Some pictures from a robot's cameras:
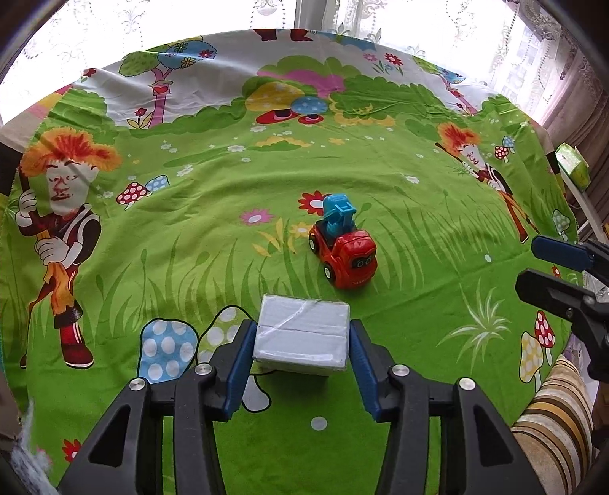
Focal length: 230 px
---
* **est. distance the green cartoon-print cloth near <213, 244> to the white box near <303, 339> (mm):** 108
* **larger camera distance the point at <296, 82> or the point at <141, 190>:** point at <296, 82>
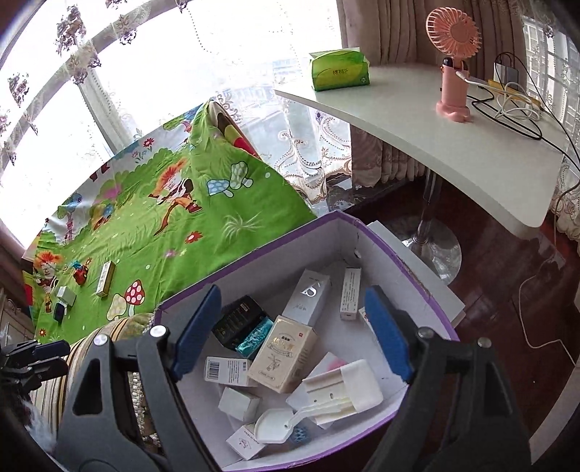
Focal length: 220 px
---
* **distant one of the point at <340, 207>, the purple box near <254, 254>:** point at <340, 207>
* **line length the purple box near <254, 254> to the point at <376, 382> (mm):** 215
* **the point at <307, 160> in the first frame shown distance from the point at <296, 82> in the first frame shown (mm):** 182
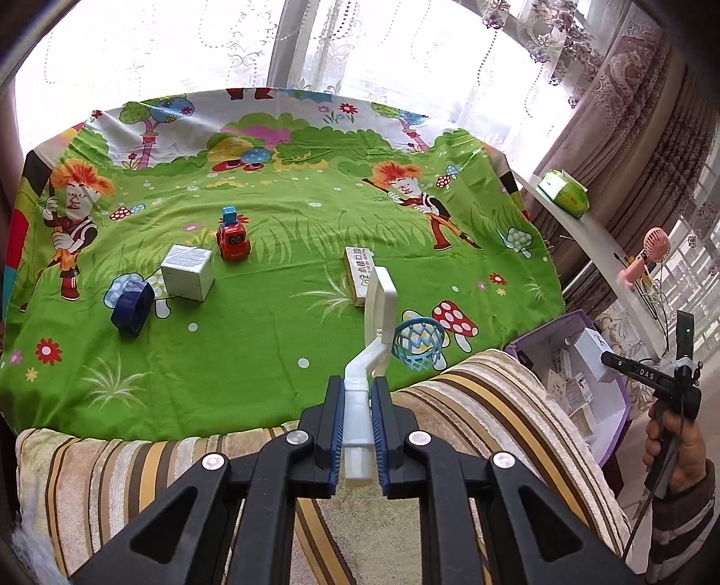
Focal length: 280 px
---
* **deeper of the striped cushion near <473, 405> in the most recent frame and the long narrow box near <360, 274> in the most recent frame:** long narrow box
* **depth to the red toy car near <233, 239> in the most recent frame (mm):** 272
